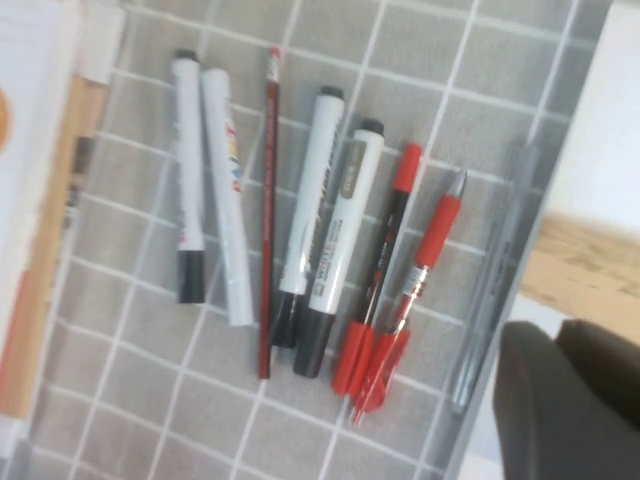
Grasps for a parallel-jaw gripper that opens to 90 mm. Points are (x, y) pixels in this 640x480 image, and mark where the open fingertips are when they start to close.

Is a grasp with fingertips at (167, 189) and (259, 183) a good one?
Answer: Yes

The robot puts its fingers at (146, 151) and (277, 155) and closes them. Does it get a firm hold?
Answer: Yes

